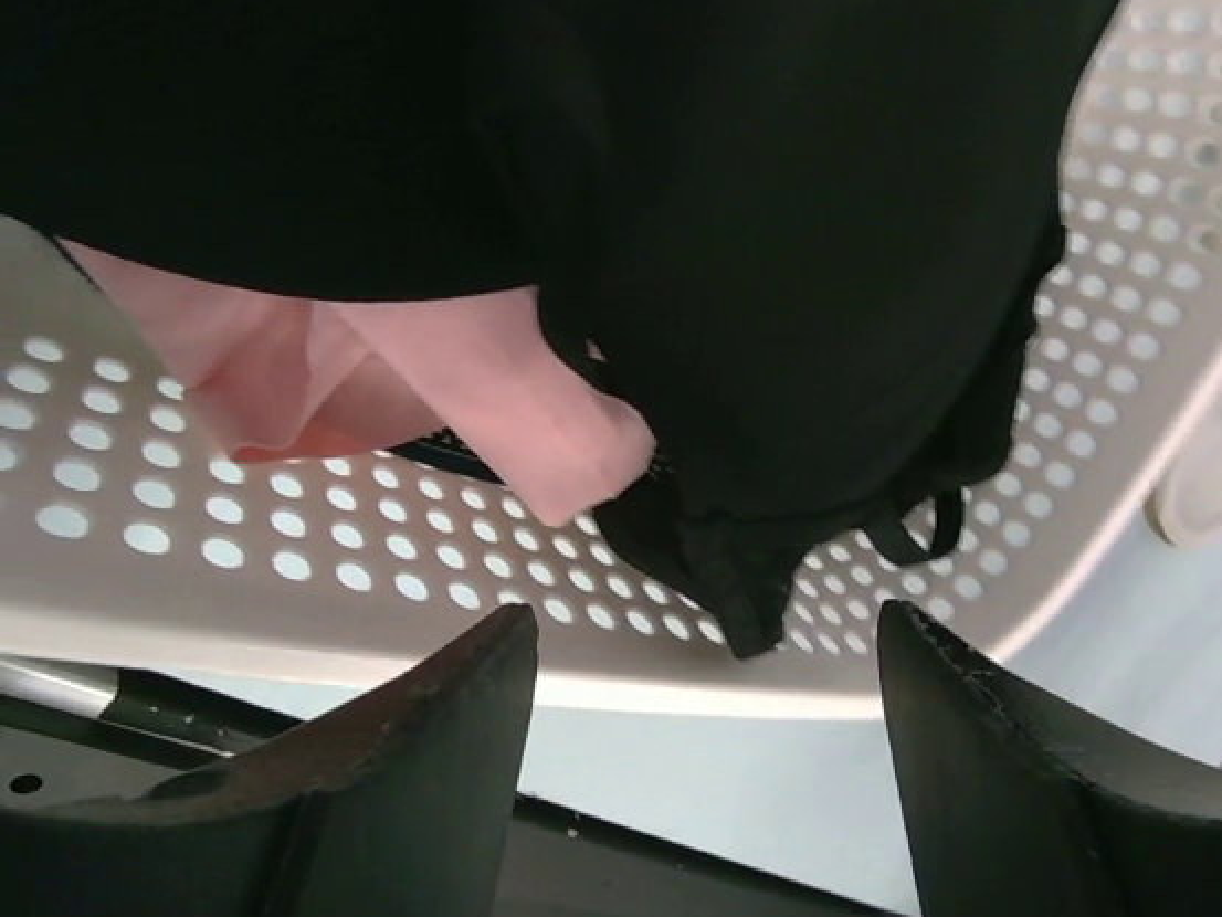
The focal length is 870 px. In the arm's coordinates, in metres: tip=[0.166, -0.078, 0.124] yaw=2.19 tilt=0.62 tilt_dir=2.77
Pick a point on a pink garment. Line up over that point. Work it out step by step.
Pink garment: at (376, 367)
Spot straight below the gripper: (570, 469)
Gap right in the picture: about -0.033 m
Gap up in the picture: about 0.025 m
Picture right, in the arm's axes = (cos(yaw), sin(yaw)) = (cos(2.19), sin(2.19)) = (-0.580, 0.814)
Picture up, in the arm's axes = (-sin(yaw), cos(yaw)) = (-0.814, -0.580)
Move = gap right * picture right + gap up * picture up = -0.033 * (-0.580, 0.814) + 0.025 * (-0.814, -0.580) = (-0.001, -0.041) m
Goal = tip + move = (0.166, -0.078) + (-0.001, -0.041) = (0.165, -0.119) m
Length of the move = sqrt((-0.001)^2 + (-0.041)^2) = 0.041 m
Lined up to begin with (within 0.02 m)? 0.041 >= 0.02, so no
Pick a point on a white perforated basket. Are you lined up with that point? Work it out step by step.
White perforated basket: at (1194, 222)
Spot straight below the gripper: (570, 469)
Gap right in the picture: about 0.201 m
Gap up in the picture: about 0.029 m
Picture right, in the arm's axes = (cos(yaw), sin(yaw)) = (cos(2.19), sin(2.19)) = (-0.580, 0.814)
Picture up, in the arm's axes = (-sin(yaw), cos(yaw)) = (-0.814, -0.580)
Move = gap right * picture right + gap up * picture up = 0.201 * (-0.580, 0.814) + 0.029 * (-0.814, -0.580) = (-0.140, 0.147) m
Goal = tip + move = (0.166, -0.078) + (-0.140, 0.147) = (0.026, 0.069) m
Length of the move = sqrt((-0.140)^2 + 0.147^2) = 0.203 m
Lined up (within 0.02 m)? 0.203 >= 0.02, so no
